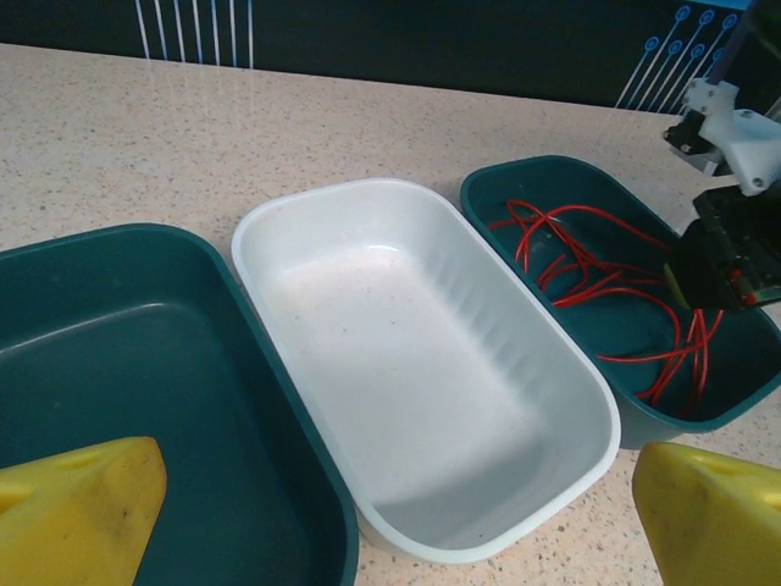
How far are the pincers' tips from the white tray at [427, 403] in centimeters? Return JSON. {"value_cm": 22.6}
